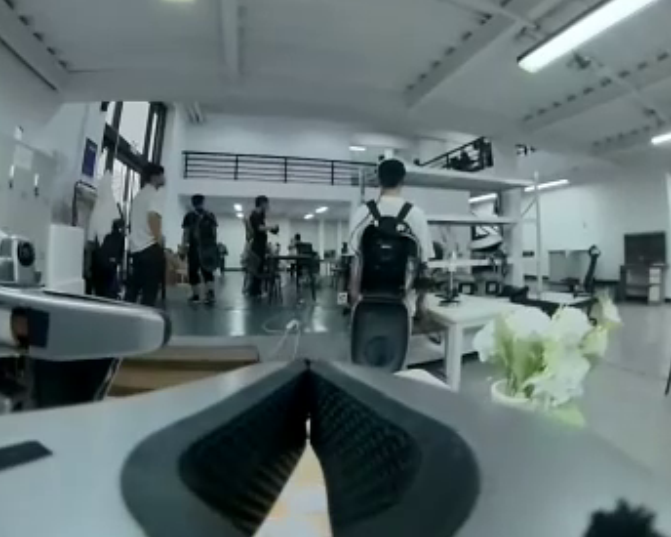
How much farther away does the spot at (240, 135) sit than the spot at (408, 75) in m? Use a full sentence.
The depth offset of the spot at (240, 135) relative to the spot at (408, 75) is 1.63 m.
I need the actual distance from the spot at (223, 16) to the spot at (492, 125), not the on-screen one. Use m. Use a full sentence.
The actual distance between the spot at (223, 16) and the spot at (492, 125) is close to 3.45 m.
Looking at this photo, is the spot at (492, 125) farther from the camera than the spot at (102, 200)?
yes
Under 3 m from the camera, the spot at (223, 16)?
yes
distance from camera to the spot at (162, 82) in m? Use a full sentence.
Seen from the camera, the spot at (162, 82) lies at a depth of 2.22 m.
